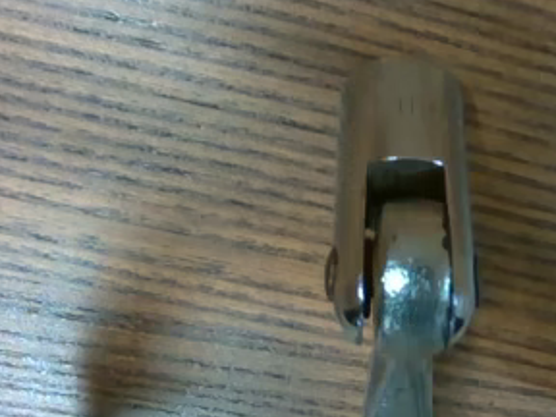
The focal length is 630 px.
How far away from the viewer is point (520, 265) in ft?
0.306

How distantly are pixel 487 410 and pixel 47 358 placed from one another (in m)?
0.074

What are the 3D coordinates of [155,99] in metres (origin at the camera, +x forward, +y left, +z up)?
(0.093, 0.017, 0.015)

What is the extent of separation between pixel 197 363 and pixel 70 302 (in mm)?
22

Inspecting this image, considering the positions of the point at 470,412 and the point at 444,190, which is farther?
the point at 470,412

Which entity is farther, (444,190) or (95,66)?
(95,66)

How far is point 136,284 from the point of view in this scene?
0.333 ft

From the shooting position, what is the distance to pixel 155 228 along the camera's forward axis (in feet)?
0.323

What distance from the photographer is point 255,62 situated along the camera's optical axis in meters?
0.090

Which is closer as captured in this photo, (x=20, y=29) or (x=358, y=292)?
(x=358, y=292)

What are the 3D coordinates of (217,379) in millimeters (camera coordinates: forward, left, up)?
(105, 10, -28)

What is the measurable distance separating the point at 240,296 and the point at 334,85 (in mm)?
36

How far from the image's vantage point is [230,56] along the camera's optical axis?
90 mm

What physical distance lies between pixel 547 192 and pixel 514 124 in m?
0.012

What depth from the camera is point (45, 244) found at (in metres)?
0.101

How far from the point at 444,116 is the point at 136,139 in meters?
0.045

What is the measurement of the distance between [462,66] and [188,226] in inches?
1.84

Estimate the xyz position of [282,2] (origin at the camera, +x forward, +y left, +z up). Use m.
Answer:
(0.087, -0.001, 0.028)

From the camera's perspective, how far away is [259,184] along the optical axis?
0.095 m

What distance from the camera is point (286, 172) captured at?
0.094 meters

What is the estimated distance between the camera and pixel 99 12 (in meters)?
0.090
